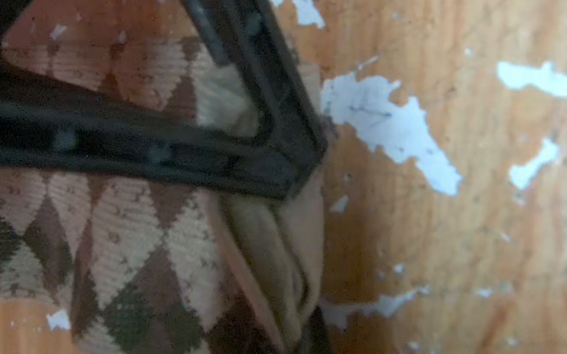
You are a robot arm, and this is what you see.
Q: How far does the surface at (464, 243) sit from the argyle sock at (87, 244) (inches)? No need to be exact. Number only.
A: 4
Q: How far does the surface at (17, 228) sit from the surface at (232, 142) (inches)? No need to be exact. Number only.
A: 4
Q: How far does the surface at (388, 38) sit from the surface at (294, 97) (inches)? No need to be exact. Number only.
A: 1
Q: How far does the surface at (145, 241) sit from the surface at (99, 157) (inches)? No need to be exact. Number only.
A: 2
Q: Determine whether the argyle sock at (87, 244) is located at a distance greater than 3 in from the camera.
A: Yes.
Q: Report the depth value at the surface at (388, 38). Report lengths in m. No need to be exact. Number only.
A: 0.08
